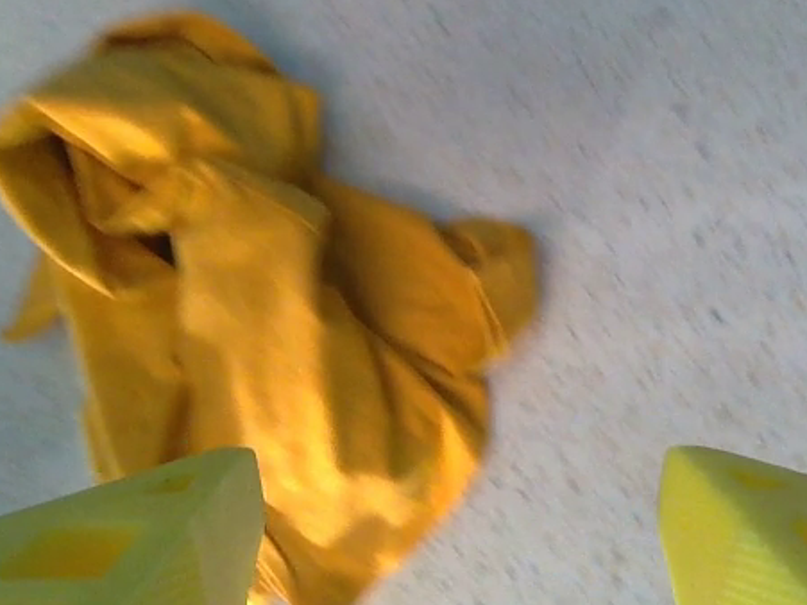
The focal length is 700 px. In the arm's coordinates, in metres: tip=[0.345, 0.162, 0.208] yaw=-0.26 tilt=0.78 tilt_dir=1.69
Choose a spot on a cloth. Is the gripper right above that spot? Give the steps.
Cloth: pixel (253, 303)
Going straight down, the gripper lands at: (635, 430)
Offset right in the image ≈ -0.130 m
Offset up in the image ≈ 0.048 m
Image right, in the arm's axes = (cos(yaw), sin(yaw)) = (cos(-0.26), sin(-0.26)) = (0.966, -0.257)
Image up, in the arm's axes = (-sin(yaw), cos(yaw)) = (0.257, 0.966)
Move = offset right × image right + offset up × image up = -0.130 × (0.966, -0.257) + 0.048 × (0.257, 0.966) = (-0.113, 0.080) m
Target = tip + move = (0.345, 0.162) + (-0.113, 0.080) = (0.232, 0.242) m
Distance to move = √((-0.113)² + 0.080²) = 0.138 m
Lined up (within 0.02 m)? 0.138 ≥ 0.02, so no
